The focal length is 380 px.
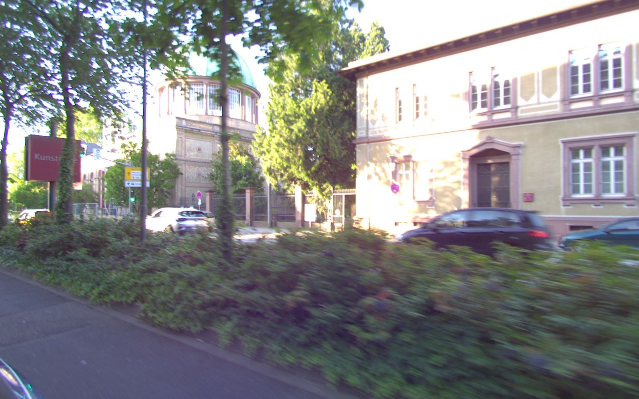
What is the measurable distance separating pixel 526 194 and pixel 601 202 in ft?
9.67

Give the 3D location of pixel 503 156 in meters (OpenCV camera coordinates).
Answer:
(9.53, -2.20, 19.49)

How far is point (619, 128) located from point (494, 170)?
542 cm

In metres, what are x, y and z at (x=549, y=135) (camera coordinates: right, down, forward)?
(10.88, -2.97, 17.75)

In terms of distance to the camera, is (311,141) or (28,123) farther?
(311,141)

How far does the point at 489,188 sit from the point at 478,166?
1.35 meters

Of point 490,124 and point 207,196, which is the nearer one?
point 490,124

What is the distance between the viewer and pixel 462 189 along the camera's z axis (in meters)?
20.1

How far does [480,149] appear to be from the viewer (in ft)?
64.1

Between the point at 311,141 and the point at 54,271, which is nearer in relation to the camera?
the point at 54,271

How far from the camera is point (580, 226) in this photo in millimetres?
8583

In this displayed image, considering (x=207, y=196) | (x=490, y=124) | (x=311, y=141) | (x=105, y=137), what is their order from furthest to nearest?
1. (x=105, y=137)
2. (x=207, y=196)
3. (x=311, y=141)
4. (x=490, y=124)

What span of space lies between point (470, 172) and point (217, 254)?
52.8ft

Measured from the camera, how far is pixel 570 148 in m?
17.2

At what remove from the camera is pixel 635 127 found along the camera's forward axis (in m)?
15.8

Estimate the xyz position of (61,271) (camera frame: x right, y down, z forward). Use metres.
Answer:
(-4.89, 1.32, 7.15)

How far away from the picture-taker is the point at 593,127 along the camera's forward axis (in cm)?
1671

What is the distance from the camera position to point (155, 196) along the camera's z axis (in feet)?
118

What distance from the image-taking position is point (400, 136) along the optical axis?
872 inches

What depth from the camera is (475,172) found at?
2035cm

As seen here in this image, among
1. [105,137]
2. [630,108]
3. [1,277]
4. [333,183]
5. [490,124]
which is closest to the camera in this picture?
[1,277]

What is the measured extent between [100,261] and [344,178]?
69.4 feet

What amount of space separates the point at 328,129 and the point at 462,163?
876 cm
